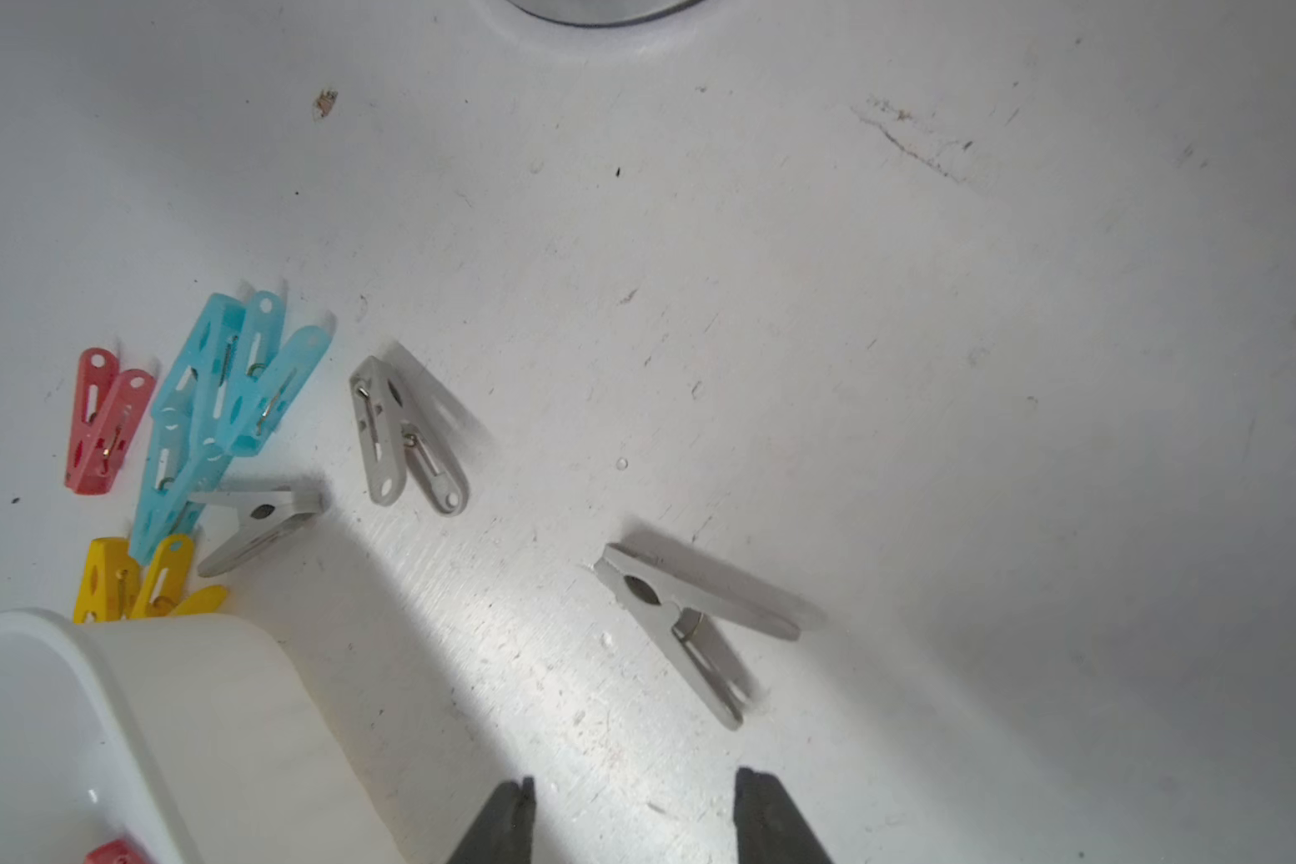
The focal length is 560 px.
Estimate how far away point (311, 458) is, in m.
0.212
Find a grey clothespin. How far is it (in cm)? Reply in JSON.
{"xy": [671, 604], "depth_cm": 16.5}
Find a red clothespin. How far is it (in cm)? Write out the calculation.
Position in the image: (110, 395)
Edges: (68, 487), (119, 369)
Size in pixels = √((119 - 68)² + (487 - 369)²) = 129 px
True size ≈ 5.3 cm
Depth = focal length × true size / size in pixels = 560 × 5.3 / 129 = 23.0 cm
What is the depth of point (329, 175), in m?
0.213
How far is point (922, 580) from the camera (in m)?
0.149
